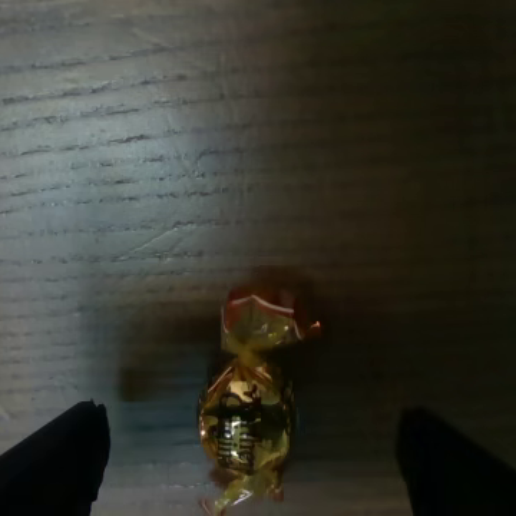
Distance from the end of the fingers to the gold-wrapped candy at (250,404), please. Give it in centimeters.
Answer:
0.5 cm
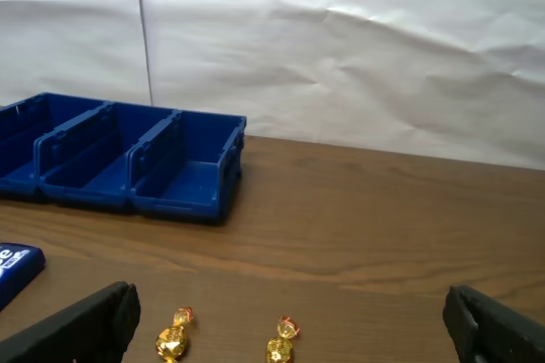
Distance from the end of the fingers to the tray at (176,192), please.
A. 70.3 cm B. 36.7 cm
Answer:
B
